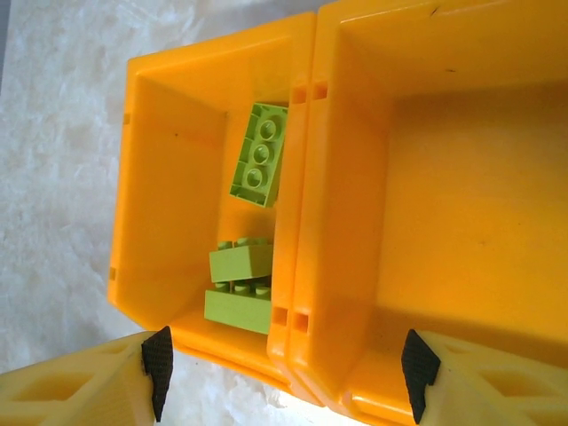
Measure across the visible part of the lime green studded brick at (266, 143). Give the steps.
Real span ≈ 6.2 cm
Edges: (251, 201), (276, 106)
Apparent span = √((276 − 251)² + (201 − 106)²) = 98 px
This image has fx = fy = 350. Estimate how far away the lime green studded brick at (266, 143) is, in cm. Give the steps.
Distance = focal length × real span ÷ apparent span = 350 × 6.2 ÷ 98 = 22.1 cm
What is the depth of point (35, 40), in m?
0.436
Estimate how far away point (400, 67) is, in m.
0.159
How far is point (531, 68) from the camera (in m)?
0.147
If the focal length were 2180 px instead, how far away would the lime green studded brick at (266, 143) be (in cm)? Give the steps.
Distance = focal length × real span ÷ apparent span = 2180 × 6.2 ÷ 98 = 137.9 cm
